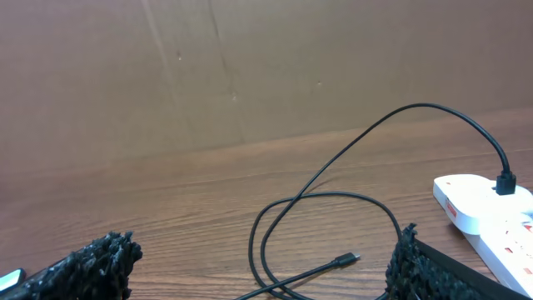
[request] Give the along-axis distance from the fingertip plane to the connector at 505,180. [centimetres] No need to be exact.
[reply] 15 cm.
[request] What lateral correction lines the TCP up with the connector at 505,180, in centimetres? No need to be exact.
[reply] 23 cm to the right.
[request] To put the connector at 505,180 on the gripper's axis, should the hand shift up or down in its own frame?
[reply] Down.
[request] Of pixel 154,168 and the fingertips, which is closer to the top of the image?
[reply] Pixel 154,168.
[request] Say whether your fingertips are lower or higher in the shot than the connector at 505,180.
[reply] Lower.
